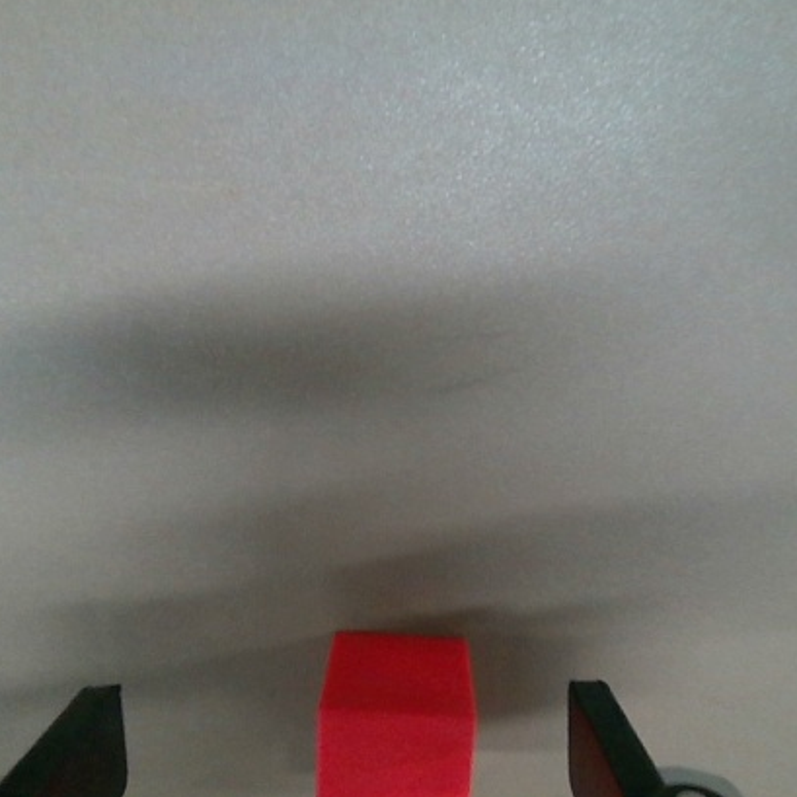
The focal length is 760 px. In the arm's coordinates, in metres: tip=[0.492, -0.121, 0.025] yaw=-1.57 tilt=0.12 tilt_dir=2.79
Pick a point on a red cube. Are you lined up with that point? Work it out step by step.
Red cube: at (398, 716)
Spot straight below the gripper: (350, 676)
Gap right in the picture ≈ 0.012 m
Gap up in the picture ≈ -0.004 m
Picture right, in the arm's axes = (cos(yaw), sin(yaw)) = (cos(-1.57), sin(-1.57)) = (0.001, -1.000)
Picture up, in the arm's axes = (-sin(yaw), cos(yaw)) = (1.000, 0.001)
Move = gap right × picture right + gap up × picture up = 0.012 × (0.001, -1.000) + (-0.004) × (1.000, 0.001) = (-0.004, -0.012) m
Goal = tip + move = (0.492, -0.121) + (-0.004, -0.012) = (0.488, -0.133) m
Distance to move = √((-0.004)² + (-0.012)²) = 0.013 m
Lined up (within 0.02 m)? 0.013 < 0.02, so yes
